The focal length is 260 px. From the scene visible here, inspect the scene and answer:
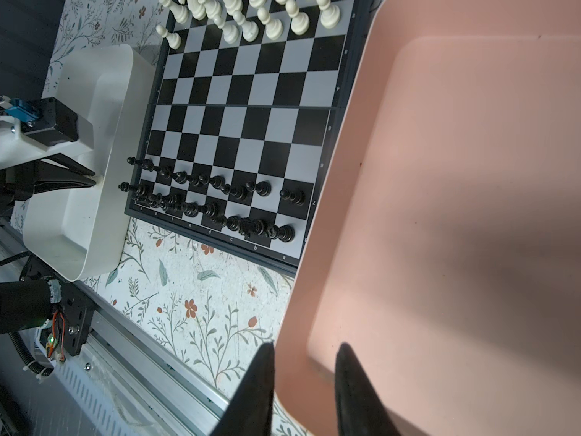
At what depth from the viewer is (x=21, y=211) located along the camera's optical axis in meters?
0.517

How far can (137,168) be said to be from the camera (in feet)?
1.008

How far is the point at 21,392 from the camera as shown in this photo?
0.437m

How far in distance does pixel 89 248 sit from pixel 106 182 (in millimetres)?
73

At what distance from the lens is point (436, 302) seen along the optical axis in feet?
0.536

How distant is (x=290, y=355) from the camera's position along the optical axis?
189 millimetres

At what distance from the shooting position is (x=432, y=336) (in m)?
0.163

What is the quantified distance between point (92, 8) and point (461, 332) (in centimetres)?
67.9

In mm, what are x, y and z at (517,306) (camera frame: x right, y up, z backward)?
(132, -48, -143)

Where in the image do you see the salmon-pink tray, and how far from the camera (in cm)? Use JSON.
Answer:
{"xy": [508, 187], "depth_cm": 14.9}

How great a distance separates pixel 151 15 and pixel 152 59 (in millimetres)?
68

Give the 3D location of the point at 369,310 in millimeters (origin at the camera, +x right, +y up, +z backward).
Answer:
(57, -62, -184)

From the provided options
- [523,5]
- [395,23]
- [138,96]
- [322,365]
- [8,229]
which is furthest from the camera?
[8,229]

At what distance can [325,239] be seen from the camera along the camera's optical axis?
184 millimetres

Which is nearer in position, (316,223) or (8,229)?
(316,223)

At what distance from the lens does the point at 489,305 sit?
14.9 cm

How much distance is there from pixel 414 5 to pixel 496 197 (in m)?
0.128

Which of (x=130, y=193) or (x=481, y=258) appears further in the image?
(x=130, y=193)
